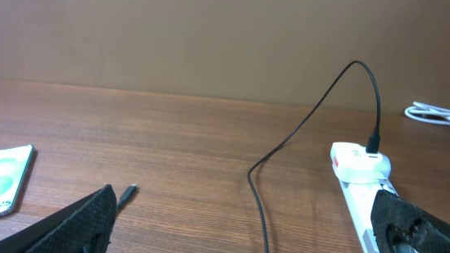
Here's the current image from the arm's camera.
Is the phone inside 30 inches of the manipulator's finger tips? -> Yep.
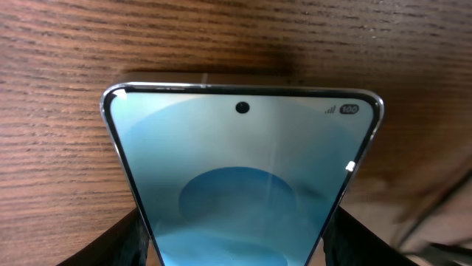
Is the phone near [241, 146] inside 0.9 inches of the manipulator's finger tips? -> Nope.
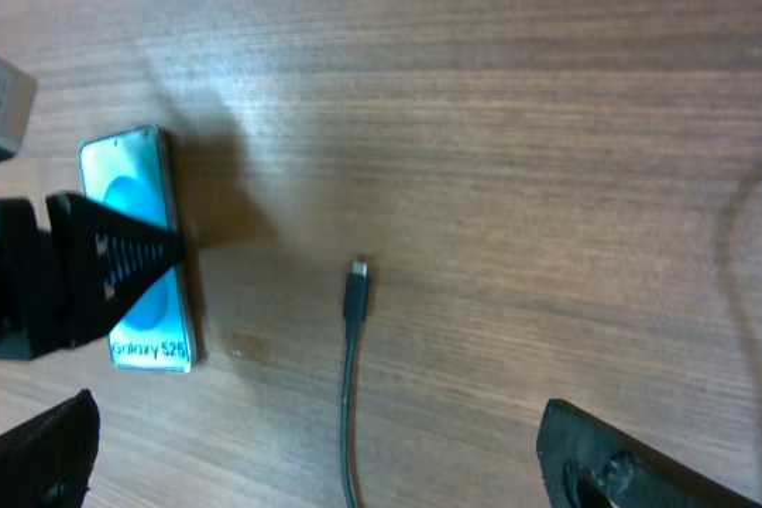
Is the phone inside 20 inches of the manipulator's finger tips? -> Yep.
